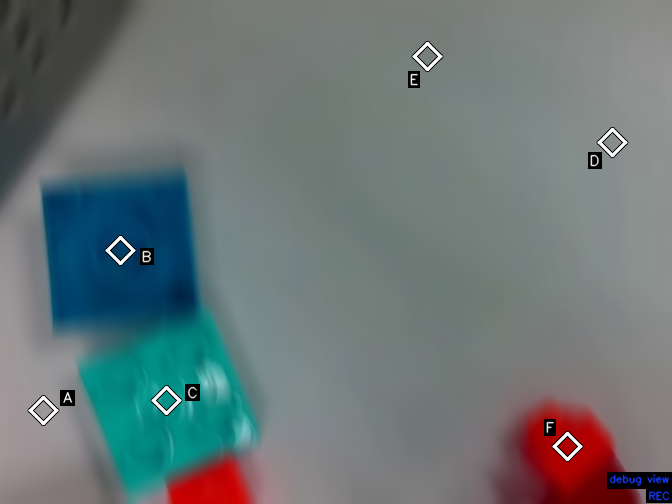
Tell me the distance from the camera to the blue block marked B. 7.2 inches
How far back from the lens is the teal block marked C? 7.0 inches
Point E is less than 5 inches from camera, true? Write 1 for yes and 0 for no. 0
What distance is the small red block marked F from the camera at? 7.2 inches
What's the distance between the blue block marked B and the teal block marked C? 1.4 inches
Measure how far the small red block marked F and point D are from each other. 3.0 inches
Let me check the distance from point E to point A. 4.9 inches
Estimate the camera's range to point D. 8.0 inches
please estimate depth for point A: 7.3 inches
